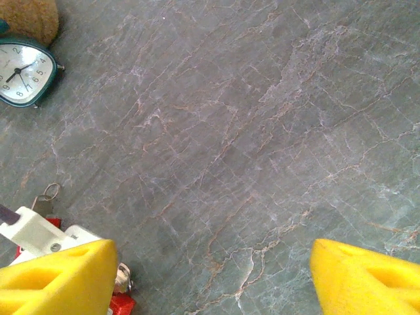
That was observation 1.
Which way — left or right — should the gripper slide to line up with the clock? left
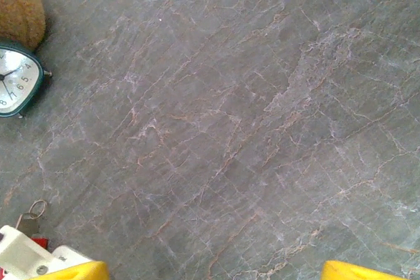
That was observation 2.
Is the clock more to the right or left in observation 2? left
